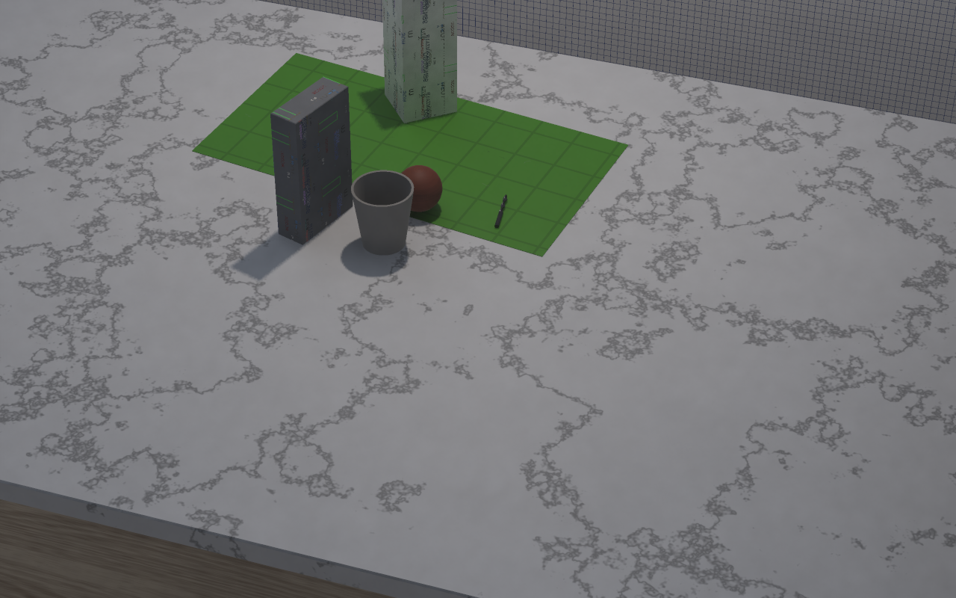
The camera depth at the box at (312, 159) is 237 centimeters.
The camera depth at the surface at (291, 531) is 205 centimeters.
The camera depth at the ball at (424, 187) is 244 centimeters.
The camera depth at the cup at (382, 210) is 236 centimeters.
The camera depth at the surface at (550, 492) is 210 centimeters.
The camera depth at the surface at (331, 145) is 240 centimeters.
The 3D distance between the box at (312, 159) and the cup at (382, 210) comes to 10 centimeters.
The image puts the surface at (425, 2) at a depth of 253 centimeters.
